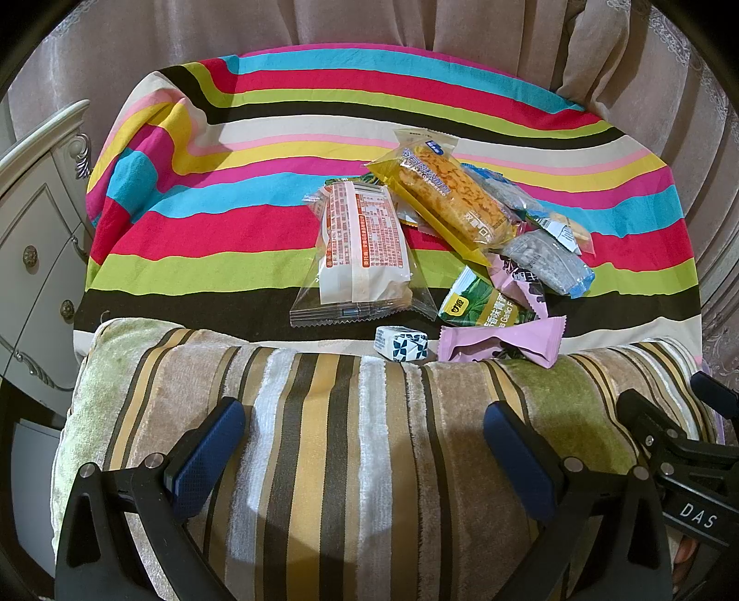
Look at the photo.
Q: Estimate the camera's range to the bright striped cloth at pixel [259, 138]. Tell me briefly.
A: Approximately 33.7 centimetres.
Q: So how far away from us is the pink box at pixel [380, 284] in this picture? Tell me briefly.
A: I can't see the pink box here.
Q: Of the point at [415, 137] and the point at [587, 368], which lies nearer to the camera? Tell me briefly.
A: It looks like the point at [587, 368] is nearer.
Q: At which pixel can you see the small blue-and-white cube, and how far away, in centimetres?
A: [400, 343], 13.9 centimetres
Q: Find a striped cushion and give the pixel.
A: [323, 438]
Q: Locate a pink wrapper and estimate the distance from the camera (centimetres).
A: [500, 345], 13.8 centimetres
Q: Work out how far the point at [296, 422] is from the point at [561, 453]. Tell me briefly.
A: Roughly 10.7 centimetres in a straight line.
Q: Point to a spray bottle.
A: This image doesn't seem to have a spray bottle in it.
